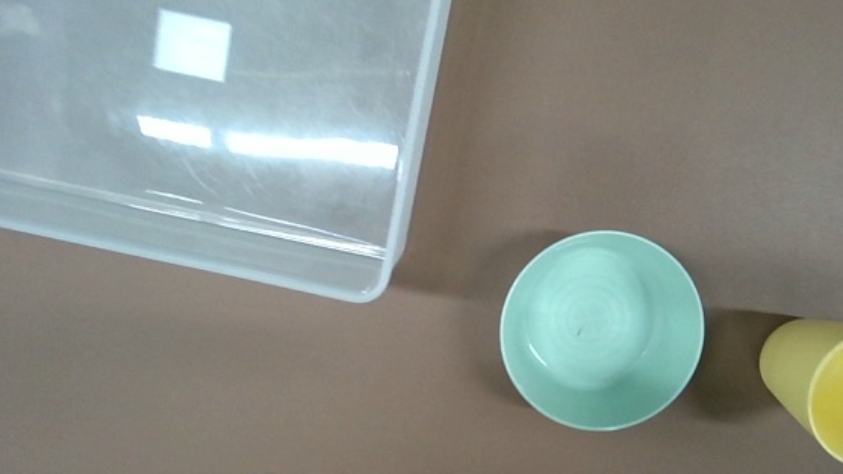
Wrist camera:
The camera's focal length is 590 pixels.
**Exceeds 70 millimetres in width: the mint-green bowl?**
yes

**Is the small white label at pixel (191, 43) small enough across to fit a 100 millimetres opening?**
yes

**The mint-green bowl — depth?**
380 millimetres from the camera.

